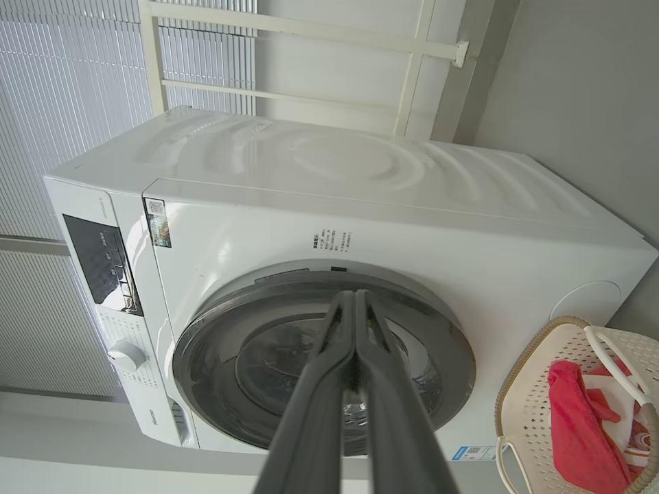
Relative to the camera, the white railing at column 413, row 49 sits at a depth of 1.030 metres.
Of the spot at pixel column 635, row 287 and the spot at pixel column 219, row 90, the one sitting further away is the spot at pixel column 219, row 90.
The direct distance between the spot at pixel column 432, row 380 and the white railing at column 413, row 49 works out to 0.974 metres.
